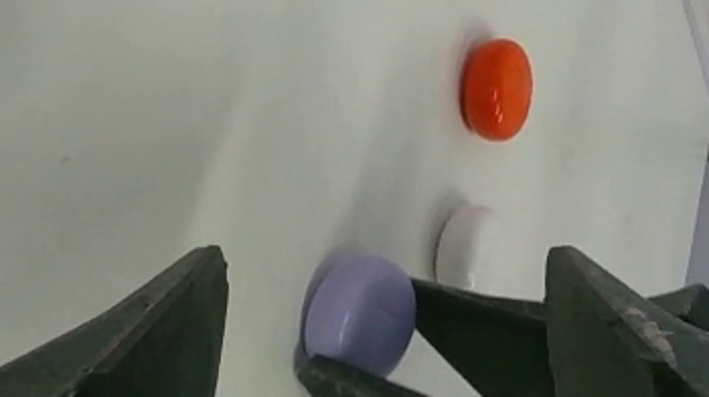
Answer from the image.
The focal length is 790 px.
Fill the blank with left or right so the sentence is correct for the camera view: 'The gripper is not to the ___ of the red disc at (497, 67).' right
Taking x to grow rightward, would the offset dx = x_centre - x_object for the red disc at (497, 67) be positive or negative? negative
